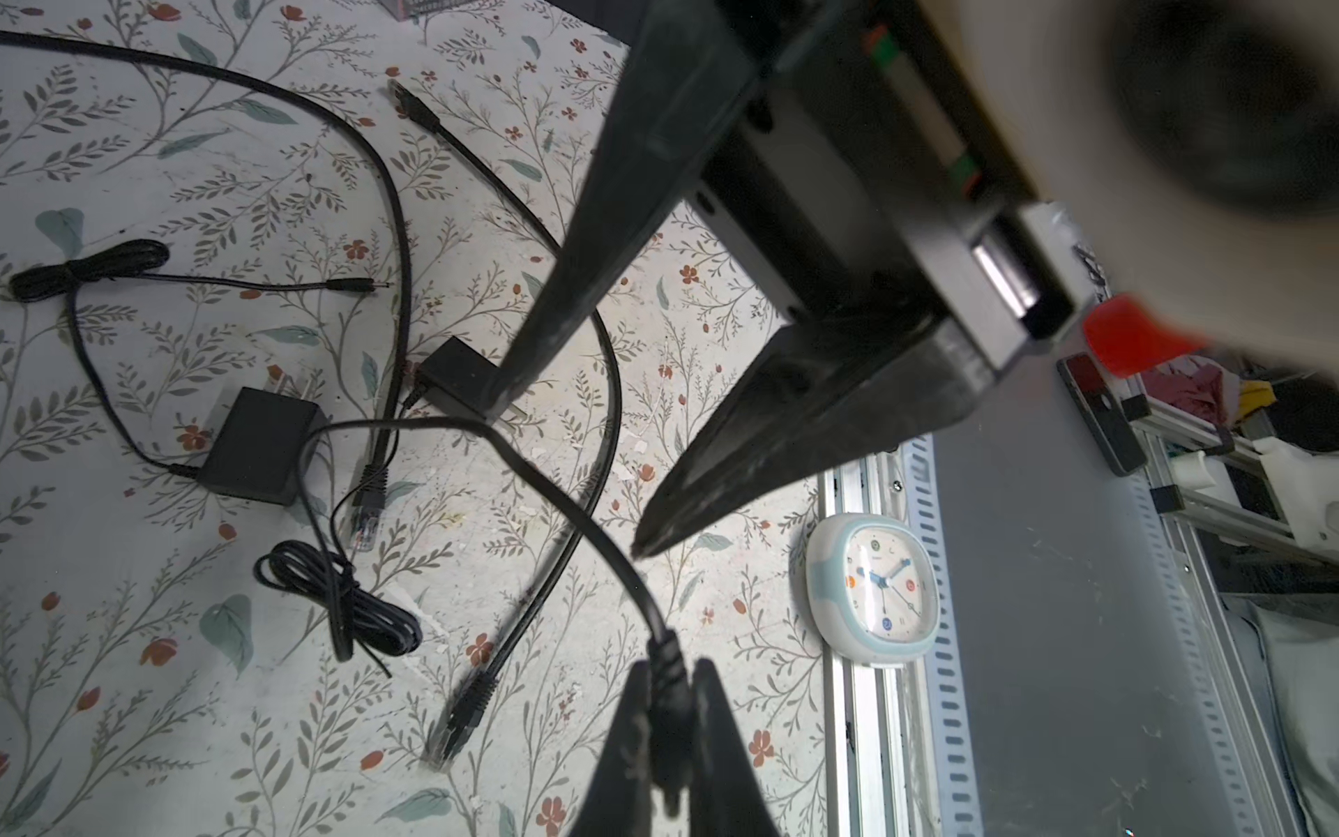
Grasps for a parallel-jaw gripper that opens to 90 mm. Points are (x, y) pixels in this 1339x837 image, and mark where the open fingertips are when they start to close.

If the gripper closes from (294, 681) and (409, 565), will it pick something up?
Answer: Yes

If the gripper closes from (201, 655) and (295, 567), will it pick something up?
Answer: No

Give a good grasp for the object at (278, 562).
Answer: [[334, 511], [347, 700]]

